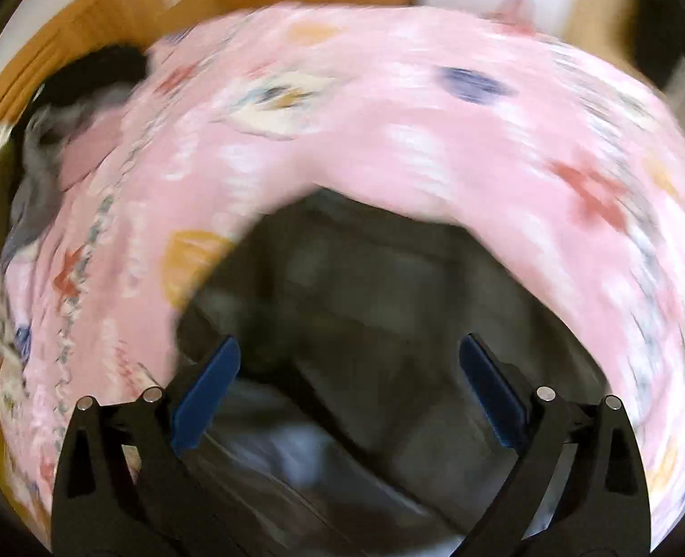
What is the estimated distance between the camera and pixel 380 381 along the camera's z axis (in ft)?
0.776

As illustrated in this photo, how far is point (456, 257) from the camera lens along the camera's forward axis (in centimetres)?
25.4

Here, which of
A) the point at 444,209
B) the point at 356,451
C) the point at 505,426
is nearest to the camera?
the point at 505,426

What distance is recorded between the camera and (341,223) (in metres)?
0.280

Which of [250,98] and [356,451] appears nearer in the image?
[356,451]

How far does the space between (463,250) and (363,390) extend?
165 millimetres

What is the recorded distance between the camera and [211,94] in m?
0.402

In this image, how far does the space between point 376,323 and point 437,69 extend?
42.4cm

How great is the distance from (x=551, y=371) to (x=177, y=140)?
611 mm

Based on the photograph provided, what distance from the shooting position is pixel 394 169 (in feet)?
0.996

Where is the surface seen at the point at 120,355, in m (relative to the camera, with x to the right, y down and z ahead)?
(-0.309, 0.114, 0.285)

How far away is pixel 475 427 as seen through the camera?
0.683ft

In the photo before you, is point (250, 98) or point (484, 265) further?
point (250, 98)

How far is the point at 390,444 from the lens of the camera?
0.717ft

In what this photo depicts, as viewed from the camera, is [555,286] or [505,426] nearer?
[505,426]

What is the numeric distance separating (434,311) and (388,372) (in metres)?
0.069

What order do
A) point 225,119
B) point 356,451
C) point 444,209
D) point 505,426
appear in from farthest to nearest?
point 225,119
point 444,209
point 356,451
point 505,426

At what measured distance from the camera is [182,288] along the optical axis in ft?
0.971

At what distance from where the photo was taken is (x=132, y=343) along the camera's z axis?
28.7 cm

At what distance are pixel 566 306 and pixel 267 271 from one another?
32.6cm

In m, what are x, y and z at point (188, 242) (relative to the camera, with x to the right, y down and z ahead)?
(-0.196, -0.042, 0.312)

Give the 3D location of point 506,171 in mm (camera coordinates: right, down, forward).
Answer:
(205, -131, 284)

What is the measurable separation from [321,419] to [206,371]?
0.175m
